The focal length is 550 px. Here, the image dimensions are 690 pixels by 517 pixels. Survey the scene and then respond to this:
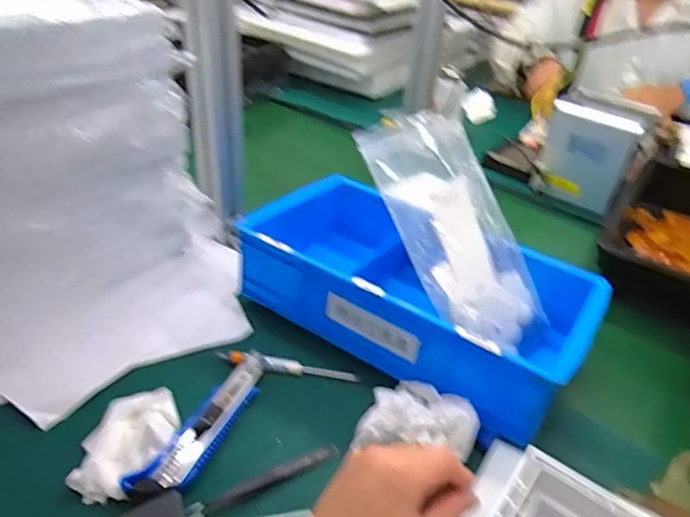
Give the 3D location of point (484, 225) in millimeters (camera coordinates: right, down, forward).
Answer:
(146, -35, 577)

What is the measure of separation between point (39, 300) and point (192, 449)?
0.220 meters

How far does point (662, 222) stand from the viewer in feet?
2.587

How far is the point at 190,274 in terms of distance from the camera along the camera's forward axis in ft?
2.075

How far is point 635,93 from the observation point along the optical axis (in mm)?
1118

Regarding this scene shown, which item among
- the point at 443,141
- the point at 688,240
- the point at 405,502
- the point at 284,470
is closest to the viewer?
the point at 405,502

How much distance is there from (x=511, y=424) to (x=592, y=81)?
1.004m

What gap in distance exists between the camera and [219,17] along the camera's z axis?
0.556 metres

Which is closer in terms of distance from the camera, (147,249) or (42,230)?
(42,230)

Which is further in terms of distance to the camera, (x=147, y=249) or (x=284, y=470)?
(x=147, y=249)

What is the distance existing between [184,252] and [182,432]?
23.6 cm

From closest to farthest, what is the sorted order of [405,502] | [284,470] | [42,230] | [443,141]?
[405,502], [284,470], [42,230], [443,141]

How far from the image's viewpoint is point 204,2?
0.544m

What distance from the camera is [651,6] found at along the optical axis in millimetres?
1127

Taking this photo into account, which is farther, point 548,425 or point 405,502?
point 548,425

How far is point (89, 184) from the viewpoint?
20.13 inches

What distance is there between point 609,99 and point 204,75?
0.619 m

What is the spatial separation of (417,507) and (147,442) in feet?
0.768

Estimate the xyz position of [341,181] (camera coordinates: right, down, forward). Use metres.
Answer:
(-0.004, -0.093, 0.667)

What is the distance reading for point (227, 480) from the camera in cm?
43.9

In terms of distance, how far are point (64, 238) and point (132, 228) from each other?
6.9 centimetres

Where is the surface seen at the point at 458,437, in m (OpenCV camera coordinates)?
(0.097, 0.152, 0.468)

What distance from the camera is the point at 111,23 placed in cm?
45.8
